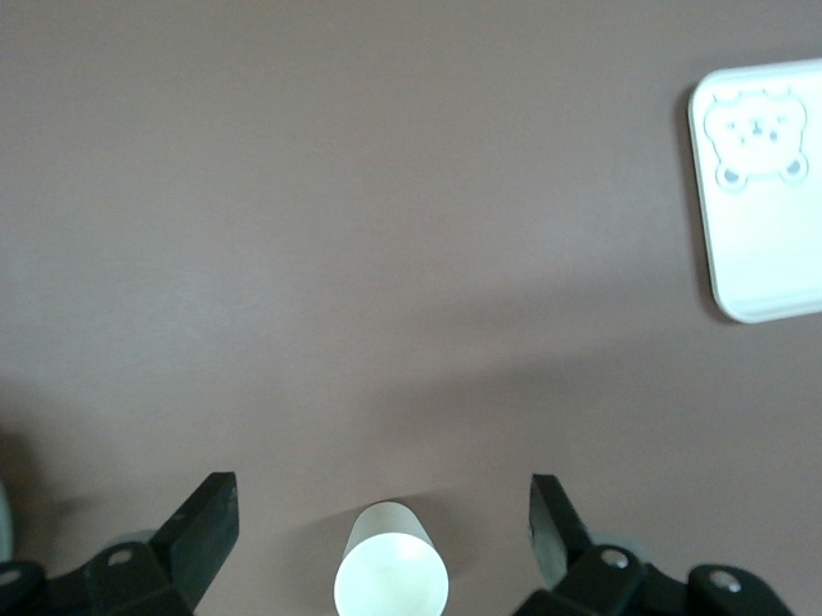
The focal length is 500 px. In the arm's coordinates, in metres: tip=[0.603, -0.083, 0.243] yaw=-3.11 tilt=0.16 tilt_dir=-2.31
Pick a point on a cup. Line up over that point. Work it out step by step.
Cup: at (392, 574)
Going straight down, the gripper lands at: (370, 397)
Gap right in the image ≈ 0.011 m
Gap up in the image ≈ -0.106 m
Image right, in the arm's axes = (cos(yaw), sin(yaw)) = (cos(-3.11), sin(-3.11)) = (-1.000, -0.032)
Image up, in the arm's axes = (-sin(yaw), cos(yaw)) = (0.032, -1.000)
Move = gap right × image right + gap up × image up = 0.011 × (-1.000, -0.032) + (-0.106) × (0.032, -1.000) = (-0.014, 0.106) m
New position = tip + move = (0.603, -0.083) + (-0.014, 0.106) = (0.589, 0.023) m
Length of the move = √((-0.014)² + 0.106²) = 0.107 m
Lined up before the move (within 0.02 m)? 0.107 ≥ 0.02, so no
